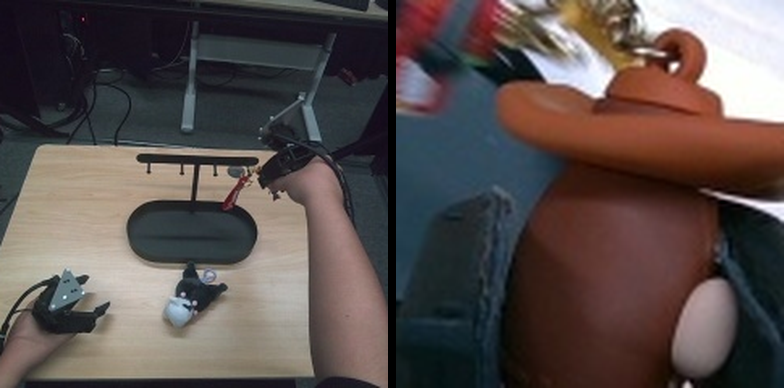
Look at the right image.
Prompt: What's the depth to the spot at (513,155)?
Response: 29.3cm.

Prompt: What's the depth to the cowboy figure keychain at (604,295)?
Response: 8.5cm.

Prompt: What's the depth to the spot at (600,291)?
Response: 8.5cm.

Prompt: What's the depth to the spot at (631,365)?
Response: 8.3cm.

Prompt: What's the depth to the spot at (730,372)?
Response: 8.6cm.

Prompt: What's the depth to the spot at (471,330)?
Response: 7.1cm.

